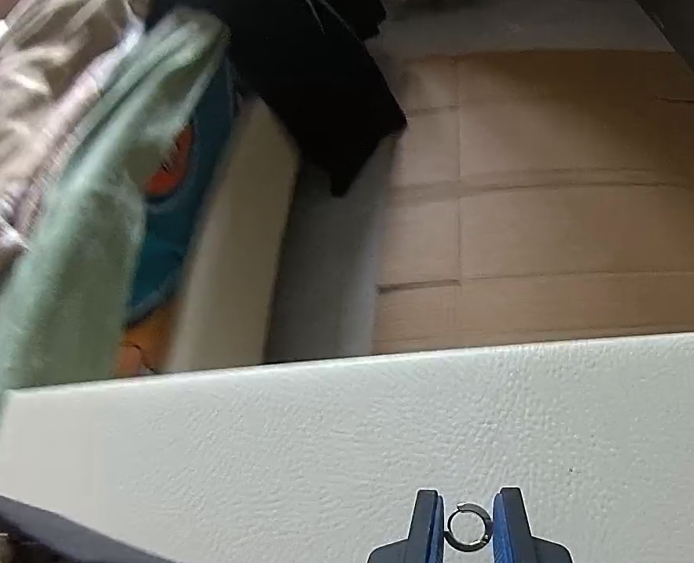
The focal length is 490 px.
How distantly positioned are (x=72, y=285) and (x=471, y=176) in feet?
2.209

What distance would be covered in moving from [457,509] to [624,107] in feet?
3.169

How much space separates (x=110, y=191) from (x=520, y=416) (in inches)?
14.88

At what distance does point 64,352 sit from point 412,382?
0.275m

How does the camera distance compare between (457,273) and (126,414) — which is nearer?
(126,414)

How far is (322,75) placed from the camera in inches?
29.66

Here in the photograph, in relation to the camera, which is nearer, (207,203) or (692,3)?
(207,203)

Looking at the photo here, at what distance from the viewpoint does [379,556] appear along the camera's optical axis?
0.083m

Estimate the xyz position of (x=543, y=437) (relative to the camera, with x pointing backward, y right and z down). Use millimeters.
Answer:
(-128, 57, 45)

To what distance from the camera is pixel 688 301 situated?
0.559 m

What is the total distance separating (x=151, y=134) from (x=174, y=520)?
1.284ft

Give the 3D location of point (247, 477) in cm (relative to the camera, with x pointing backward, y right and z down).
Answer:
(-15.5, -3.7, 6.5)

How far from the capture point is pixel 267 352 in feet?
2.451

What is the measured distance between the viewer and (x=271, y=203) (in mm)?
695

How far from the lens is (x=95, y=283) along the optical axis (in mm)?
349

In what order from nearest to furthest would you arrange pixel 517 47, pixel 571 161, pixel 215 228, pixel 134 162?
pixel 134 162 < pixel 215 228 < pixel 571 161 < pixel 517 47

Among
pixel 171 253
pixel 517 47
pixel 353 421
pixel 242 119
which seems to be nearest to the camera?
pixel 353 421

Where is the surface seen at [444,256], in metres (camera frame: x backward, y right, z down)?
(-0.738, 0.148, -0.040)

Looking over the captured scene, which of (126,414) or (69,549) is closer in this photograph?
(69,549)

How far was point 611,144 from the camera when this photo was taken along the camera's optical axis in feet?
2.531

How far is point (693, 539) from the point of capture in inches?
3.71

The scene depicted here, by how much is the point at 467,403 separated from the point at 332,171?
30.83 inches

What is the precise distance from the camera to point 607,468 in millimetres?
116
